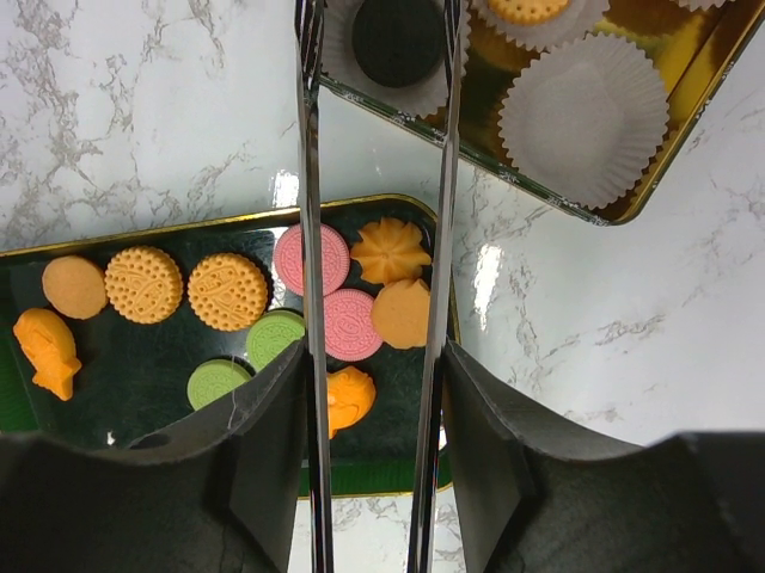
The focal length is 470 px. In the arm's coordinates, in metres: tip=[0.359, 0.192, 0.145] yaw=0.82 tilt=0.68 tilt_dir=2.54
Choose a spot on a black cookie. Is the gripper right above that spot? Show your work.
Black cookie: pixel (395, 42)
Going straight down, the gripper lands at: (400, 285)
Gap right in the image ≈ -0.003 m
Gap up in the image ≈ 0.123 m
Image right, in the arm's axes = (cos(yaw), sin(yaw)) = (cos(0.82), sin(0.82)) = (0.682, 0.731)
Image up, in the arm's axes = (-sin(yaw), cos(yaw)) = (-0.731, 0.682)
Move = gap right × image right + gap up × image up = -0.003 × (0.682, 0.731) + 0.123 × (-0.731, 0.682) = (-0.092, 0.082) m
Goal = tip + move = (0.359, 0.192) + (-0.092, 0.082) = (0.267, 0.274) m
Distance to move = √((-0.092)² + 0.082²) = 0.123 m
Lined up (within 0.02 m)? 0.123 ≥ 0.02, so no
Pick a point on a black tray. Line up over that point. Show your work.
Black tray: pixel (132, 370)
Going straight down, the gripper lands at: (400, 285)
Gap right in the image ≈ -0.182 m
Gap up in the image ≈ -0.066 m
Image right, in the arm's axes = (cos(yaw), sin(yaw)) = (cos(0.82), sin(0.82)) = (0.682, 0.731)
Image up, in the arm's axes = (-sin(yaw), cos(yaw)) = (-0.731, 0.682)
Move = gap right × image right + gap up × image up = -0.182 × (0.682, 0.731) + (-0.066) × (-0.731, 0.682) = (-0.076, -0.178) m
Goal = tip + move = (0.359, 0.192) + (-0.076, -0.178) = (0.283, 0.014) m
Distance to move = √((-0.076)² + (-0.178)²) = 0.194 m
Lined up before the move (within 0.02 m)? 0.194 ≥ 0.02, so no
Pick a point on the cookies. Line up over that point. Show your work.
Cookies: pixel (227, 290)
Going straight down, the gripper lands at: (400, 285)
Gap right in the image ≈ -0.104 m
Gap up in the image ≈ -0.006 m
Image right, in the arm's axes = (cos(yaw), sin(yaw)) = (cos(0.82), sin(0.82)) = (0.682, 0.731)
Image up, in the arm's axes = (-sin(yaw), cos(yaw)) = (-0.731, 0.682)
Move = gap right × image right + gap up × image up = -0.104 × (0.682, 0.731) + (-0.006) × (-0.731, 0.682) = (-0.067, -0.080) m
Goal = tip + move = (0.359, 0.192) + (-0.067, -0.080) = (0.292, 0.112) m
Distance to move = √((-0.067)² + (-0.080)²) = 0.104 m
Lined up before the move (within 0.02 m)? 0.104 ≥ 0.02, so no
